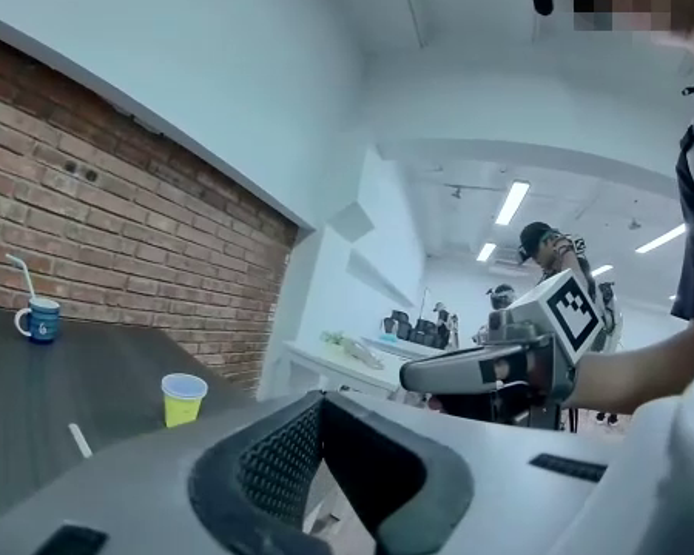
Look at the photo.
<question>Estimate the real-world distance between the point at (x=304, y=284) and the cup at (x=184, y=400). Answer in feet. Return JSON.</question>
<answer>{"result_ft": 3.5}</answer>
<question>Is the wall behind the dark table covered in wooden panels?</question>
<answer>No, it's brick.</answer>
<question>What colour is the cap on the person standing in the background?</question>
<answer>Black</answer>
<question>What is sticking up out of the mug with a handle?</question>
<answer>A straw is standing in the mug.</answer>
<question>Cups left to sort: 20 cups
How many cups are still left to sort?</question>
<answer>20 cups</answer>
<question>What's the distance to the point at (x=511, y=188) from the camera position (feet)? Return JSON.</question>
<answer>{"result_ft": 8.7}</answer>
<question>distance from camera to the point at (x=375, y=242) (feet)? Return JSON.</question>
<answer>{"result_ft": 7.8}</answer>
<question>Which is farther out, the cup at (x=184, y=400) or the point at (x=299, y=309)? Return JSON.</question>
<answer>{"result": "point at (x=299, y=309)"}</answer>
